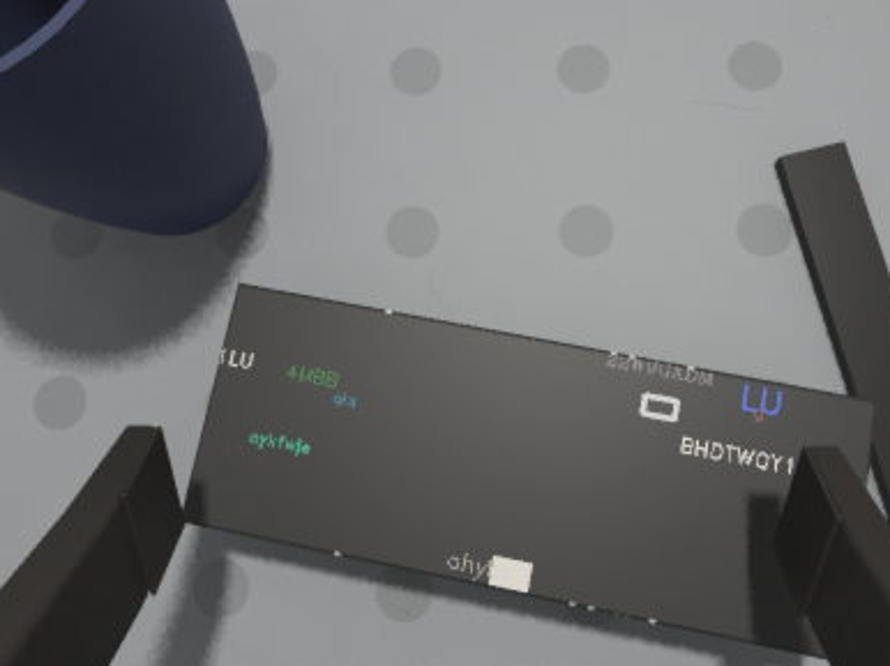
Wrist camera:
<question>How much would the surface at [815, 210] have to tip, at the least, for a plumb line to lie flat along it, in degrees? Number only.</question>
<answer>90</answer>
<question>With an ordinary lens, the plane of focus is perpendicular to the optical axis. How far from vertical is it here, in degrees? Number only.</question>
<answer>80</answer>
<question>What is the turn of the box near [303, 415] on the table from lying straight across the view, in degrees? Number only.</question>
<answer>11</answer>
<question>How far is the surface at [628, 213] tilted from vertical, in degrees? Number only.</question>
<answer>90</answer>
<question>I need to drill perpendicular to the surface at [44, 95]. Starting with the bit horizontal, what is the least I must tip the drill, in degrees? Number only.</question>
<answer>0</answer>
